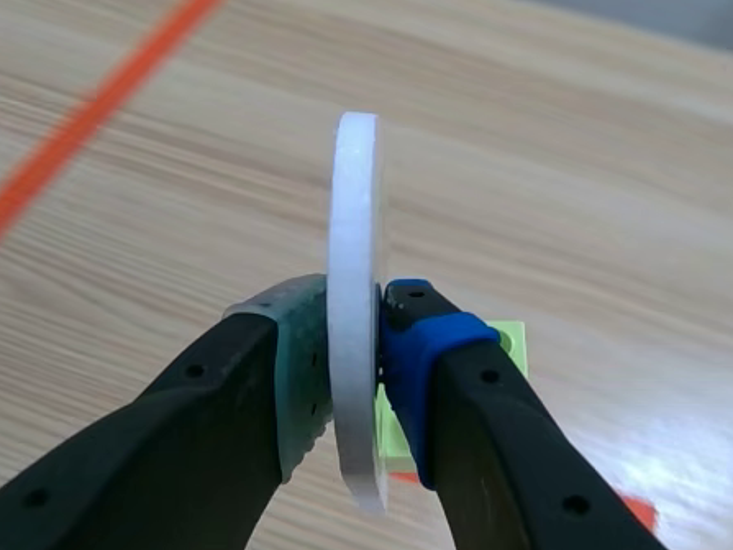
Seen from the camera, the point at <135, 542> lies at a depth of 6.9 cm.
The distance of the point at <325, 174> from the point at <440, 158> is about 6.3 cm.
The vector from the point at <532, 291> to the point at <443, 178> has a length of 8.1 cm.
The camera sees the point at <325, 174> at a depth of 34.2 cm.
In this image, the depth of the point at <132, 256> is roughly 30.9 cm.
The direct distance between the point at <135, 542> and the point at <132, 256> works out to 25.7 cm.
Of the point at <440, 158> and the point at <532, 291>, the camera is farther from the point at <440, 158>.
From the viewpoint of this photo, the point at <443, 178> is 34.3 cm away.
